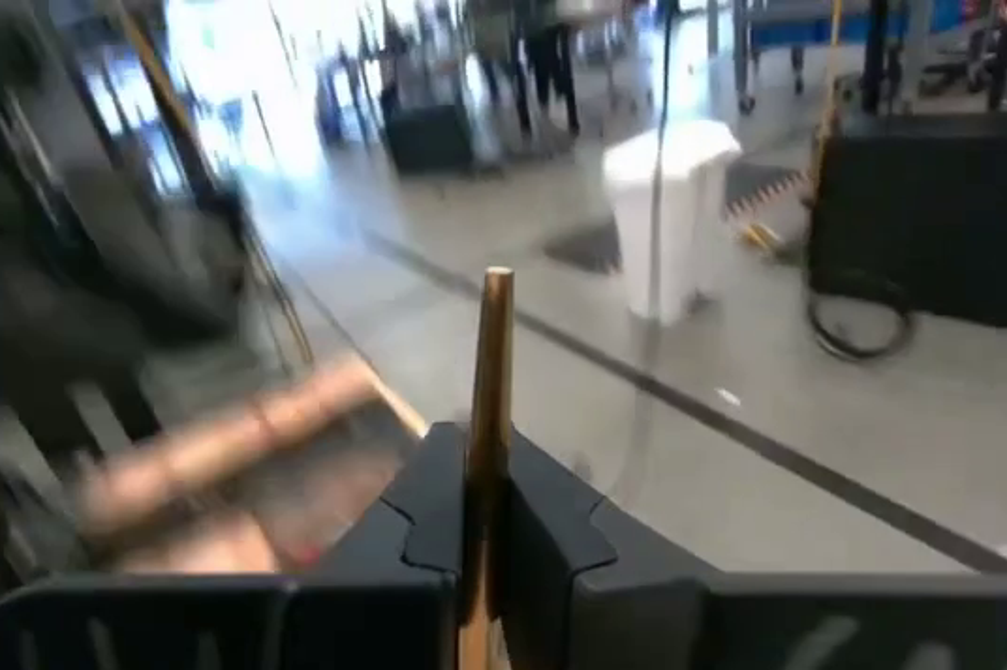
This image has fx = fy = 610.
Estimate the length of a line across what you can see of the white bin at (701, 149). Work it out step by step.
Real span ≈ 59.9 cm
Edge pixels: (665, 132), (697, 294)
Apparent span = √((697 − 665)² + (294 − 132)²) = 165 px
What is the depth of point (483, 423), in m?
0.088
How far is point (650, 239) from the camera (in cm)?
210.7
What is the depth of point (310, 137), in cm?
523.1
